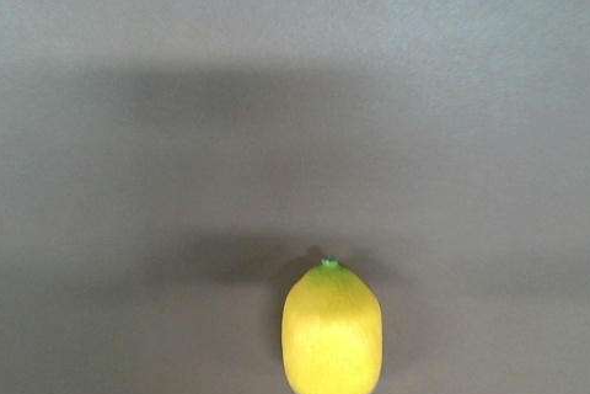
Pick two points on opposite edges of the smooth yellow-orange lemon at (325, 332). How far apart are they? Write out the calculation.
Physical span ≈ 5.5 cm
Opposite edges: (282, 332), (381, 332)
Apparent span = 381 − 282 = 99 px
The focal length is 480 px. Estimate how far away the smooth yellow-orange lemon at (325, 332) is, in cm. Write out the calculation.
Depth = focal length × physical span / apparent span = 480 × 5.5 / 99 = 26.7 cm
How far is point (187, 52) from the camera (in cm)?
25.9
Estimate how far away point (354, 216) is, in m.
0.285
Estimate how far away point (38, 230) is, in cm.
30.1
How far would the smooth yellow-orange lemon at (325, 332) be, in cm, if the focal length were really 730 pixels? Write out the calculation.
Depth = focal length × physical span / apparent span = 730 × 5.5 / 99 = 40.6 cm
